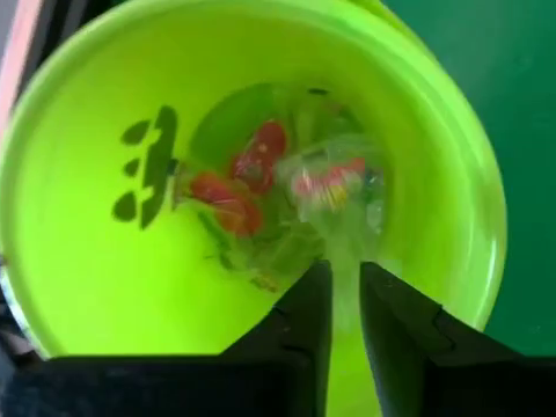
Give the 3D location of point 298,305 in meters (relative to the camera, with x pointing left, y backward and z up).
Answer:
(-0.004, -0.076, -0.020)

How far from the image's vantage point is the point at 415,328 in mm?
65

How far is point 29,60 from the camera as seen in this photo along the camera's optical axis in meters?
0.20

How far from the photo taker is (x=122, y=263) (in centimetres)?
16.3

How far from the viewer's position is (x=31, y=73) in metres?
0.20

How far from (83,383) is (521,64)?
23.6 centimetres

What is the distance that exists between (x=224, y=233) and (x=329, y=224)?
6.5 cm

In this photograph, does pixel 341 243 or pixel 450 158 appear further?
pixel 341 243

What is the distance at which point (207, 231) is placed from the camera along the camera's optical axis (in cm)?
21.3

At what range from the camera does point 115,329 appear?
0.14 m

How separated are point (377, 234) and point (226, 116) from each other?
103 millimetres

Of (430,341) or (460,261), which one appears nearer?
(430,341)

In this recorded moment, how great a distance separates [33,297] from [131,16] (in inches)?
3.45

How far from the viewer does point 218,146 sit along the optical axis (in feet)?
0.69

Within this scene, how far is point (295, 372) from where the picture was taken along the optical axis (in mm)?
36

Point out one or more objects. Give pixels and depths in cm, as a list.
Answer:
- lime cup (79, 266): 14.1 cm

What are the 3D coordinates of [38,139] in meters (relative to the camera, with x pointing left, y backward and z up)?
(0.066, -0.111, 0.019)

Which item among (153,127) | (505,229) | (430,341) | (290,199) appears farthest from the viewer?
(290,199)
